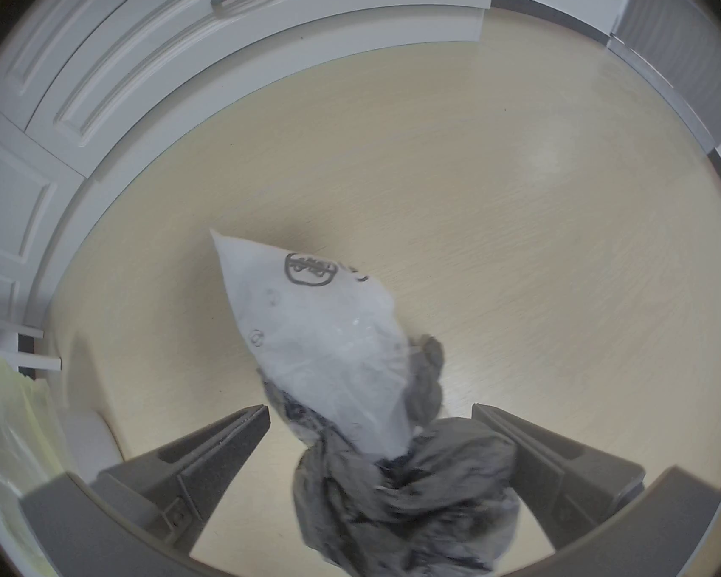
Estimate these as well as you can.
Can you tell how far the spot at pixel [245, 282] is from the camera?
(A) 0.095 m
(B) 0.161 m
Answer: (A) 0.095 m
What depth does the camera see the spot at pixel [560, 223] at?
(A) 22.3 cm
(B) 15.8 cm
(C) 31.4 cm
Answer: (B) 15.8 cm
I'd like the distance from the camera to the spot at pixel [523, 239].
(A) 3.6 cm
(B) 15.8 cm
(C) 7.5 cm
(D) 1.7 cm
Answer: (B) 15.8 cm
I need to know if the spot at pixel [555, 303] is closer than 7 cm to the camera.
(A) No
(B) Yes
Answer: (A) No
